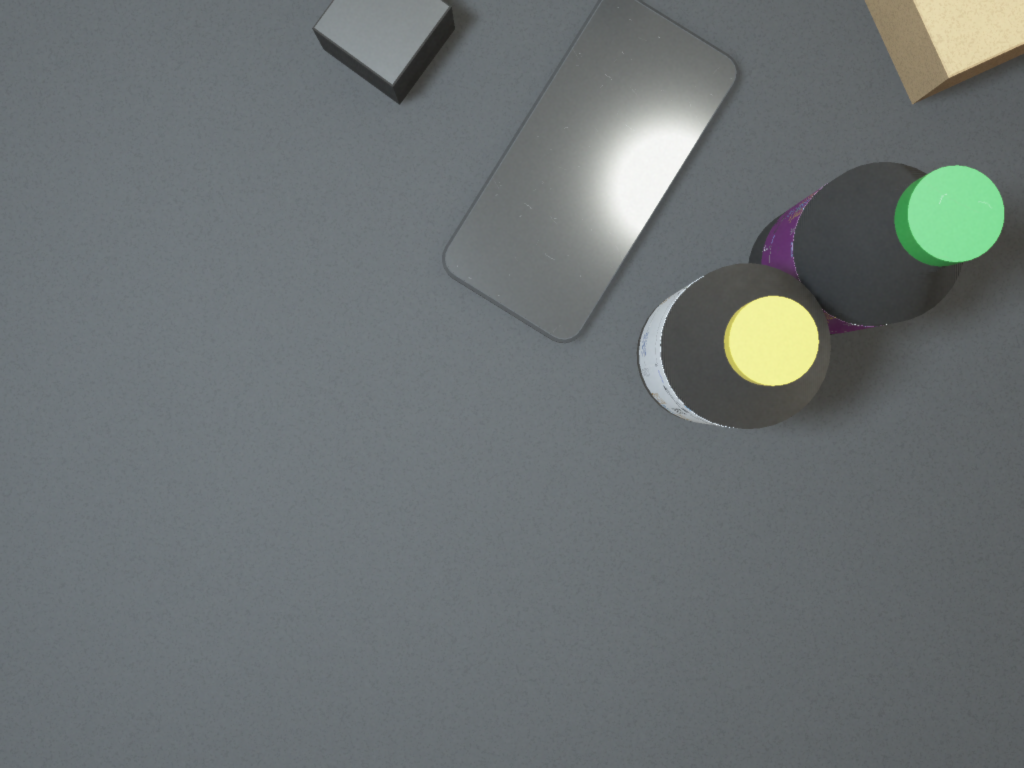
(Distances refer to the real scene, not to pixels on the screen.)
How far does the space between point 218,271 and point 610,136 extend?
0.621 ft

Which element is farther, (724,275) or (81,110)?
(81,110)

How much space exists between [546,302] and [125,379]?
19.6cm

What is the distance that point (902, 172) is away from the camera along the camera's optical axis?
1.846 feet

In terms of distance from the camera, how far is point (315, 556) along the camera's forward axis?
28.24 inches

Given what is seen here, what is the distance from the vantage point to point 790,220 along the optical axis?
2.051 ft

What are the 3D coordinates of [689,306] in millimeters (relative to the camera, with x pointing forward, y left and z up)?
(577, -65, 29)

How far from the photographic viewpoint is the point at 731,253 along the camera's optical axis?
0.718m

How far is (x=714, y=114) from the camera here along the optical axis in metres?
0.711

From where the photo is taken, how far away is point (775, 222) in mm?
682

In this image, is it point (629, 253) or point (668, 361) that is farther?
point (629, 253)

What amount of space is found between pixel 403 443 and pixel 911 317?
247 millimetres

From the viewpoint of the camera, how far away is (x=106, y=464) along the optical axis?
2.354 ft

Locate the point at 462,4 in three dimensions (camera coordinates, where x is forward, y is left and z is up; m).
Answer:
(0.719, 0.023, 0.174)

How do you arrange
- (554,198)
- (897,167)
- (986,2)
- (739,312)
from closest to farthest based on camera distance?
(739,312), (897,167), (986,2), (554,198)

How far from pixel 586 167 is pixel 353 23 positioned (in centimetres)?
12.2

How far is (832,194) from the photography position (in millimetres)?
572
